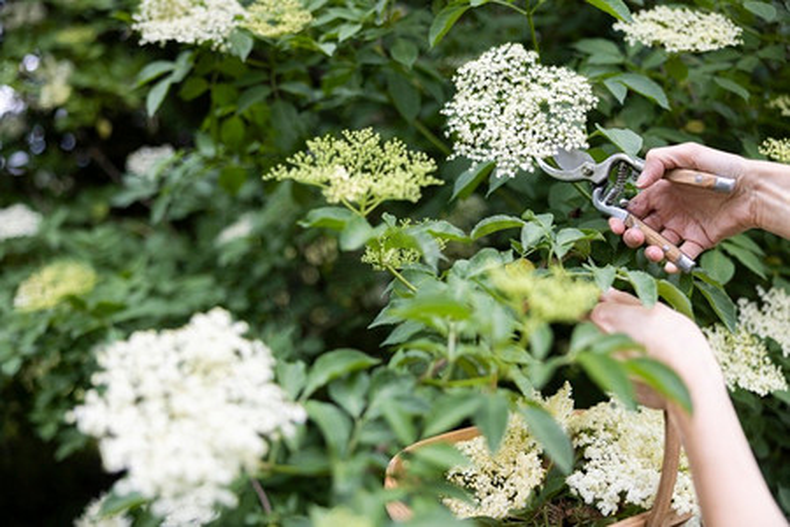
will need to grip the pruning shears at x=617, y=185, how wide is it
Measure in inches. Round it.
Answer: 2 in
If I set the pruning shears at x=617, y=185 beside the elderflower bud cluster at x=360, y=169, which one is bigger?
Answer: the pruning shears
How far back from the lens is the elderflower bud cluster at x=360, y=169? Measure in inches. Round it.
Answer: 40 in
